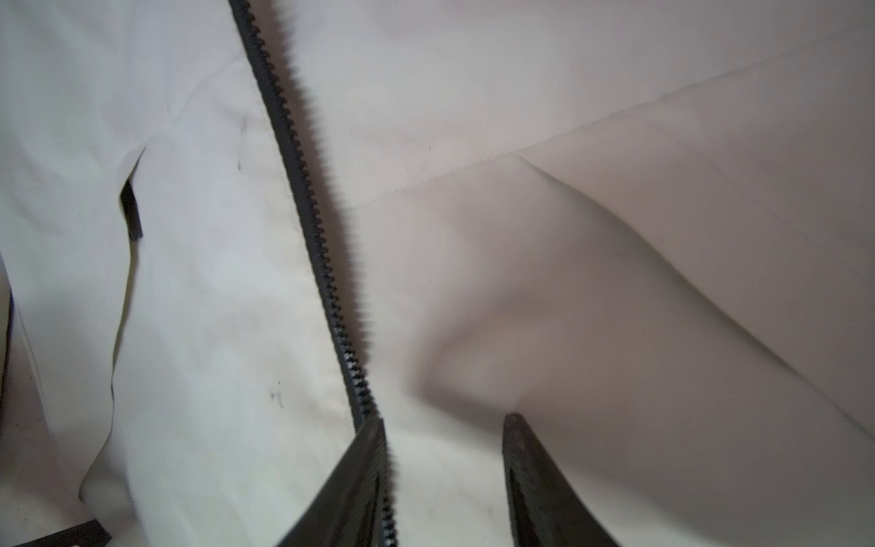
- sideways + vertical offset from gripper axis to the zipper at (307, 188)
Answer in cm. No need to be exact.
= 5 to the left, 6 up
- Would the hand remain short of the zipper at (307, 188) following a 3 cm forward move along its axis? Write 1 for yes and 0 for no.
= 1
